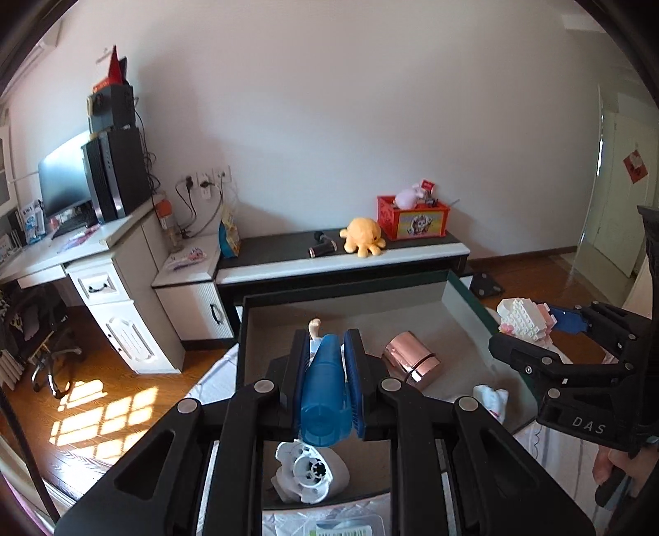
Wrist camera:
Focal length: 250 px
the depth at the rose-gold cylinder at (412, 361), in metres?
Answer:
0.222 metres
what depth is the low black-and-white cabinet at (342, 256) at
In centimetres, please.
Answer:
108.1 centimetres
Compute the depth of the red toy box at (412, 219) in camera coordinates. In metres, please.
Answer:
1.147 metres
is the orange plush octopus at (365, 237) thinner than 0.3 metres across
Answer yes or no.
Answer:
yes
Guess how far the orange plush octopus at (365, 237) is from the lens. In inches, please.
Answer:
41.8 inches
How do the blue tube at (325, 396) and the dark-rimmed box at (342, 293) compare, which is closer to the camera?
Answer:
the blue tube
